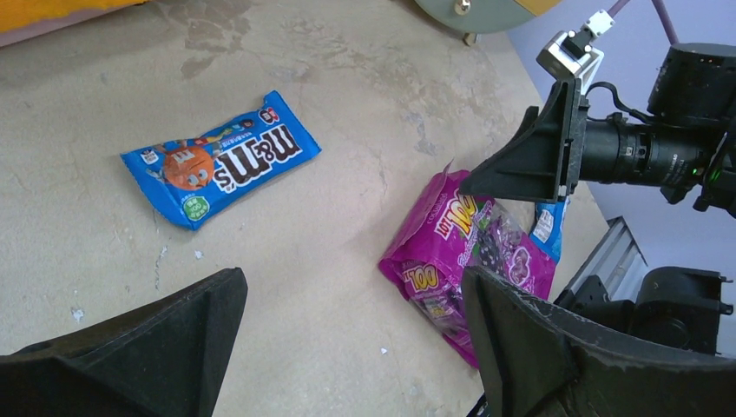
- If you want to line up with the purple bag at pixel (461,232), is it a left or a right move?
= right
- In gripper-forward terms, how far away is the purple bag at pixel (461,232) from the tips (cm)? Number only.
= 12.3
